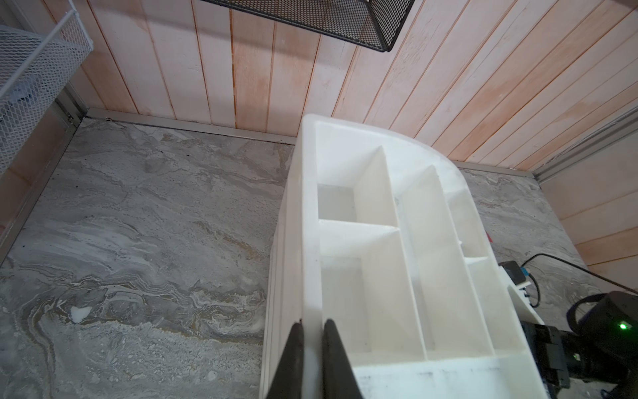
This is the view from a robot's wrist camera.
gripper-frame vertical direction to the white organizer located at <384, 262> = down
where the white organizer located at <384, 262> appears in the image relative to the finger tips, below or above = above
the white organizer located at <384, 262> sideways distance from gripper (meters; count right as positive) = 0.05
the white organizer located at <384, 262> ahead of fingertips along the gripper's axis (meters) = 0.06
